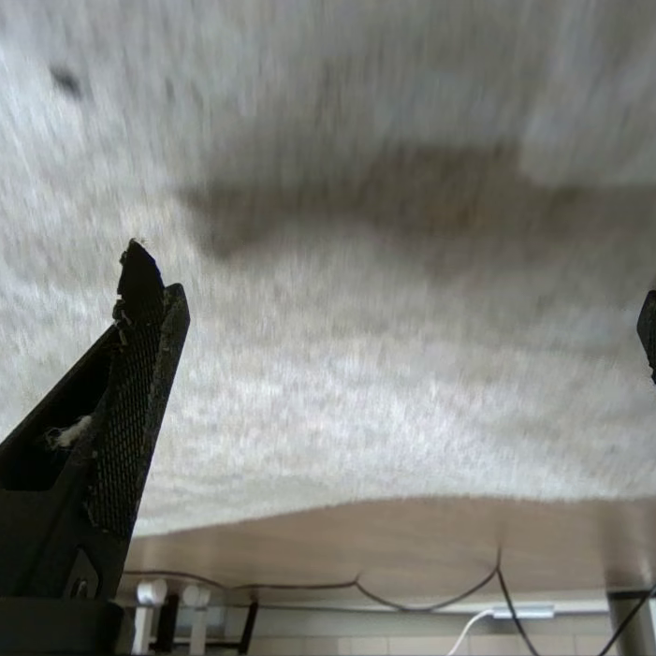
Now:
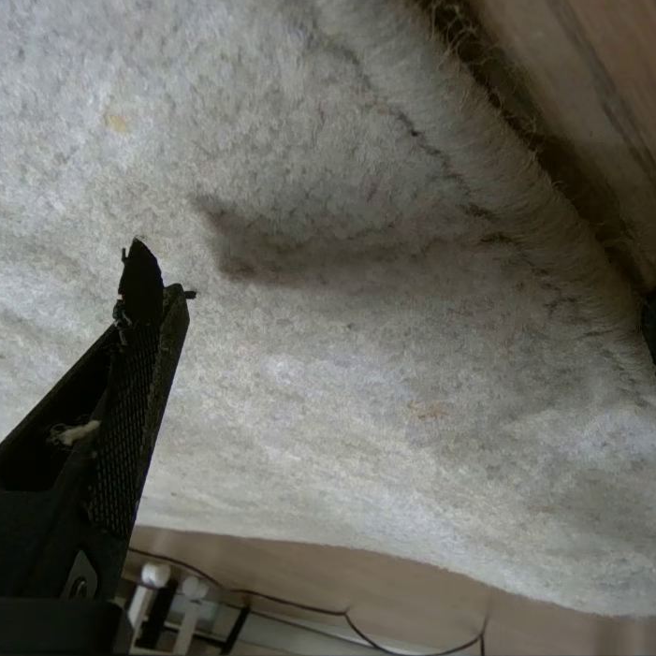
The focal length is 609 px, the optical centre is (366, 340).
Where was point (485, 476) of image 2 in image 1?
[512, 332]
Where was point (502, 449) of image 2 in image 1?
[536, 278]
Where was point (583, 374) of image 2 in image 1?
out of view
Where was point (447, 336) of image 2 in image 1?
[458, 74]
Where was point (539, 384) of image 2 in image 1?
[591, 134]
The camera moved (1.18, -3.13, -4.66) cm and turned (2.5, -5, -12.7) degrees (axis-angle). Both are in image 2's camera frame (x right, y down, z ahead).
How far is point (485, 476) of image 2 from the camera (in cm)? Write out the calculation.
Match in image 1: (512, 332)
Lens distortion: small
Without the rotation = (512, 332) rotated by (-2.5, 5, 12.7) degrees = (565, 398)
Parallax in x = 565 - 485 = 80 px
Pixels from centre = 565 - 366 = 199 px
Depth = (focal length · move right - pixels from centre · move ahead) / parallax = (609 · 1.18 - 199 · (-4.66)) / 80 = (718.62 - (-927.34)) / 80 = 1645.96 / 80 = 20.6 cm
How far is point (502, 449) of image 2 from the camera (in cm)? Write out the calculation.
Match in image 1: (536, 278)
Lens distortion: small
Without the rotation = (536, 278) rotated by (-2.5, 5, 12.7) degrees = (601, 349)
Parallax in y = 349 - 449 = -100 px
Pixels from centre = 349 - 340 = 9 px
Depth = (focal length · move down - pixels from centre · move ahead) / parallax = (609 · (-3.13) - 9 · (-4.66)) / (-100) = (-1906.17 - (-41.94)) / (-100) = -1864.23 / (-100) = 18.6 cm
